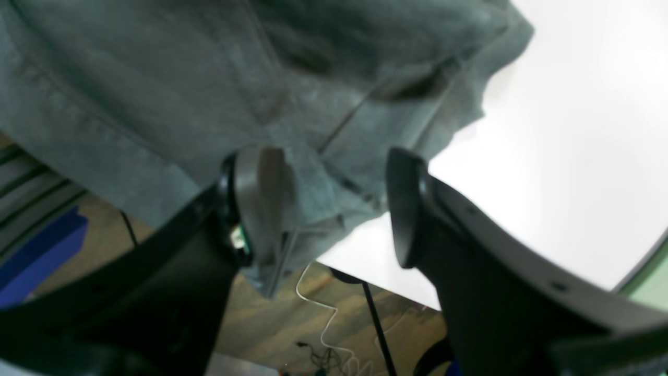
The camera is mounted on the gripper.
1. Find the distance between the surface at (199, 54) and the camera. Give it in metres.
Around 0.111 metres.
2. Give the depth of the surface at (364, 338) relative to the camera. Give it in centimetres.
Around 133.7 centimetres.
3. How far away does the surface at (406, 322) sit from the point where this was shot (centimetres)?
Around 122.2 centimetres.
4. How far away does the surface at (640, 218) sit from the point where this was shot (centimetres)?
Around 19.7 centimetres.
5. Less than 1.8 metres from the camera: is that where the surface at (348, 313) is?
Yes.
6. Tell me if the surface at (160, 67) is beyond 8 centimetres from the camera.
Yes.
